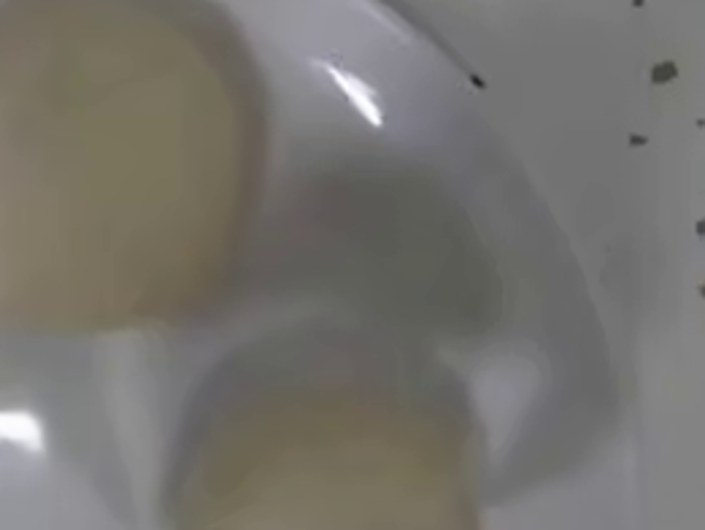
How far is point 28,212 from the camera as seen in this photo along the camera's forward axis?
0.678 ft

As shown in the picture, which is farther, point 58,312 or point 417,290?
point 417,290

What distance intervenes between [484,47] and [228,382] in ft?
0.38

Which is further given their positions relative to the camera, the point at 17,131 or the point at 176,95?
the point at 176,95

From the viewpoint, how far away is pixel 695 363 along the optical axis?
26.6 centimetres

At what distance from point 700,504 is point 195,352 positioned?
0.16 metres

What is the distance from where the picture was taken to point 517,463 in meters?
0.25

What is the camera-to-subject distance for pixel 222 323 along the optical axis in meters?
0.24

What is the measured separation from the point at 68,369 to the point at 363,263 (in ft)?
0.27

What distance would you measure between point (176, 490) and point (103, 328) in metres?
0.06

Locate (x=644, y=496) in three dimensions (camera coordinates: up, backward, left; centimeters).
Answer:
(-6.8, -26.0, -8.5)

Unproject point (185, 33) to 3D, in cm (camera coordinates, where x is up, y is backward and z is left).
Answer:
(5.8, -22.9, 4.3)

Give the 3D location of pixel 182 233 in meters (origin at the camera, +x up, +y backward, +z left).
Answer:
(0.008, -0.232, 0.045)

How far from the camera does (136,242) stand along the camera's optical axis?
219 millimetres

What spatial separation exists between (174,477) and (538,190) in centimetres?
13.0

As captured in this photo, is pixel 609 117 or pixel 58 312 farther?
pixel 609 117

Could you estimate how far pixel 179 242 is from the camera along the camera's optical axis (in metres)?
0.23

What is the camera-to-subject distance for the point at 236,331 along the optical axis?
0.24 meters

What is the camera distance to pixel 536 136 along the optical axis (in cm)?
25.5

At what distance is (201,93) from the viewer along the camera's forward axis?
234 millimetres

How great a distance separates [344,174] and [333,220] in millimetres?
12
